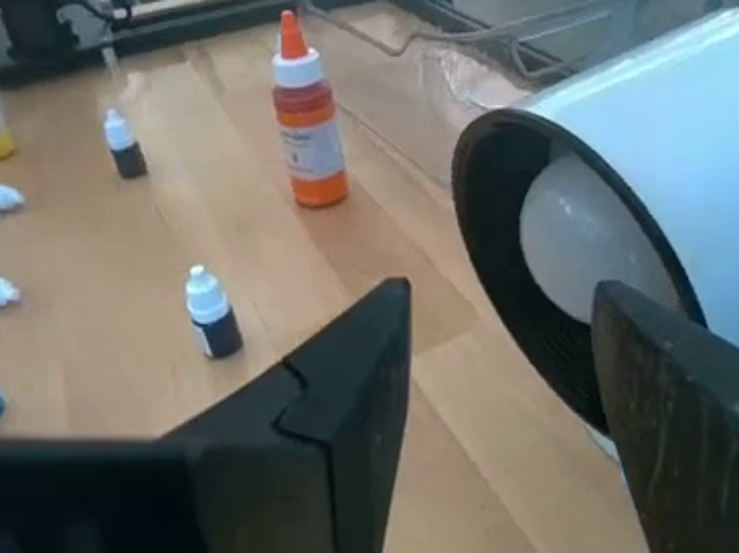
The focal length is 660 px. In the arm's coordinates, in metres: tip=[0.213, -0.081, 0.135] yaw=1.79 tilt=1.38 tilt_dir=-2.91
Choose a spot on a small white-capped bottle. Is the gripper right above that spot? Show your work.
Small white-capped bottle: at (211, 312)
Going straight down, the gripper lands: below the picture
Gap right in the picture ≈ -0.123 m
Gap up in the picture ≈ 0.142 m
Picture right, in the arm's axes = (cos(yaw), sin(yaw)) = (cos(1.79), sin(1.79)) = (-0.217, 0.976)
Picture up, in the arm's axes = (-sin(yaw), cos(yaw)) = (-0.976, -0.217)
Move = gap right · picture right + gap up · picture up = -0.123 · (-0.217, 0.976) + 0.142 · (-0.976, -0.217) = (-0.112, -0.151) m
New position = tip + move = (0.213, -0.081) + (-0.112, -0.151) = (0.101, -0.232) m
Length of the move = √((-0.112)² + (-0.151)²) = 0.188 m
Lined up (within 0.02 m)? 0.188 ≥ 0.02, so no
